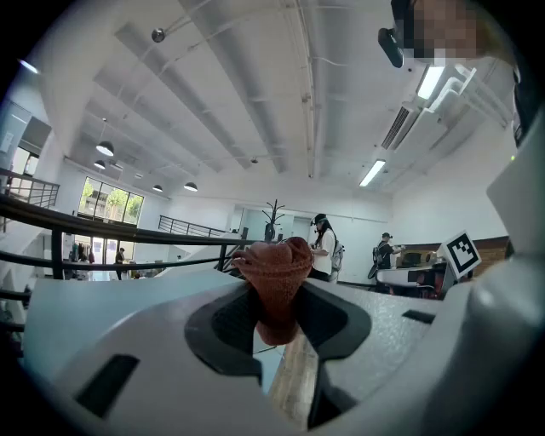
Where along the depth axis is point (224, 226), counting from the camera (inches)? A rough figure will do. Point (224, 226) sits about 201 in away.
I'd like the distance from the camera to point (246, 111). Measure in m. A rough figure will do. Its depth is about 2.31 m.
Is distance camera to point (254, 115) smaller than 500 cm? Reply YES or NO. YES.
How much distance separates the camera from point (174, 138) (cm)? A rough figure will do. The depth is 317 cm.
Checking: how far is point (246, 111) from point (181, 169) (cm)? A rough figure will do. I'd say 423 cm.
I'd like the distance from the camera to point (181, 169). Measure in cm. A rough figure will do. I'd say 478 cm.
